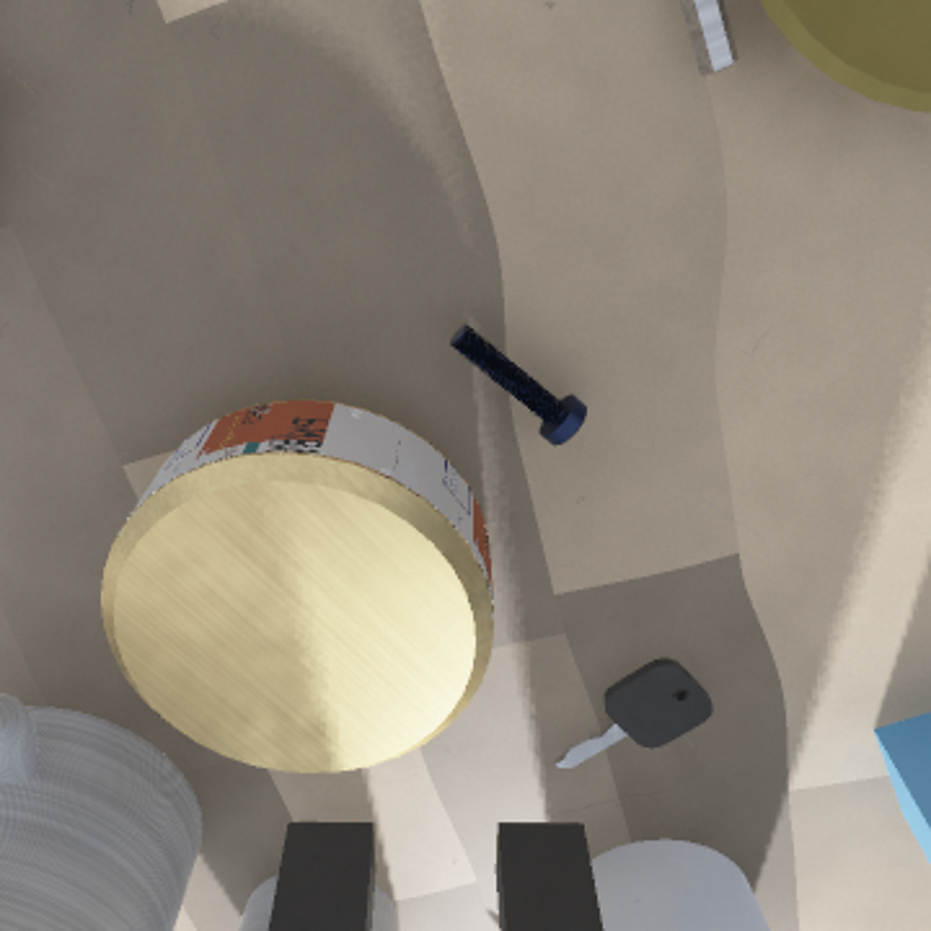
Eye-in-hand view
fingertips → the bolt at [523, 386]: 9.3 centimetres
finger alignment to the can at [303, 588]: left by 2.7 centimetres and up by 1.0 centimetres
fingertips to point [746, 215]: right by 6.3 centimetres, up by 8.0 centimetres and forward by 8.5 centimetres
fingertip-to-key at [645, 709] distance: 11.3 centimetres
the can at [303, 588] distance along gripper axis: 5.4 centimetres
